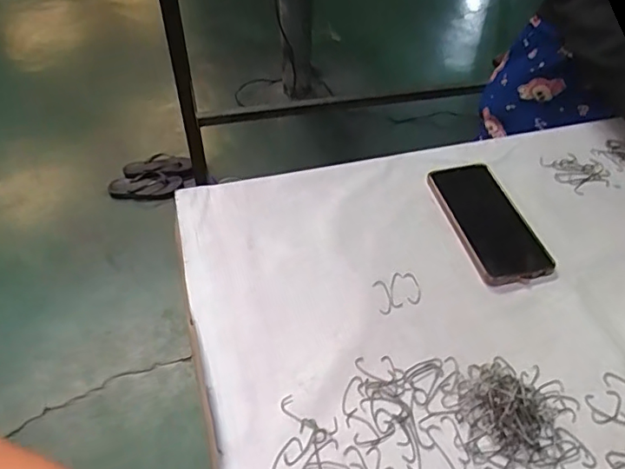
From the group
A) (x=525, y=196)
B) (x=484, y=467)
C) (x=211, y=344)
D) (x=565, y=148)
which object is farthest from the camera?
(x=565, y=148)

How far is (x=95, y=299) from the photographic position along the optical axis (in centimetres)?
147.9

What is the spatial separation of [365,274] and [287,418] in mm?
170

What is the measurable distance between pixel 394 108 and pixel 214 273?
1812 mm

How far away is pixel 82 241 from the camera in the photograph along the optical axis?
1669mm

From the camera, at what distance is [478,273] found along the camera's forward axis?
556 mm

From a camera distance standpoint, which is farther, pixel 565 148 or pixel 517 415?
pixel 565 148

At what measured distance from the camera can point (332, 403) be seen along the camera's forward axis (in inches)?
17.64

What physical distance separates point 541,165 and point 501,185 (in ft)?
0.27

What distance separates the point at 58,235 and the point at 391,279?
1.47 meters

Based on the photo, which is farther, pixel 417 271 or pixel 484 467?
pixel 417 271

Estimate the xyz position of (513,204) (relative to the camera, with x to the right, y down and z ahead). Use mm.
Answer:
(238, -35, 620)

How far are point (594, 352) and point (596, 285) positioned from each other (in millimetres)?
85

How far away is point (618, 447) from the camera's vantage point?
437 mm

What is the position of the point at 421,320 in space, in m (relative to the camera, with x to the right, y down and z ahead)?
(0.107, 0.084, 0.513)

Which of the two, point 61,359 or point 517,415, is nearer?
point 517,415

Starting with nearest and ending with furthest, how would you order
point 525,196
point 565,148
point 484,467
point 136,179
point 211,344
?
point 484,467 → point 211,344 → point 525,196 → point 565,148 → point 136,179

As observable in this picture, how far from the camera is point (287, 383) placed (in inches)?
18.02

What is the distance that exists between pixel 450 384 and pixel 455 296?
98mm

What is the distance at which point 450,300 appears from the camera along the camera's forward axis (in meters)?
0.53

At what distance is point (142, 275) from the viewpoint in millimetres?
1508

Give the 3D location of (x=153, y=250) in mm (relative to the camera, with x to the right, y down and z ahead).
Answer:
(-471, 48, 1550)

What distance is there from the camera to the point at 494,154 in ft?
2.26
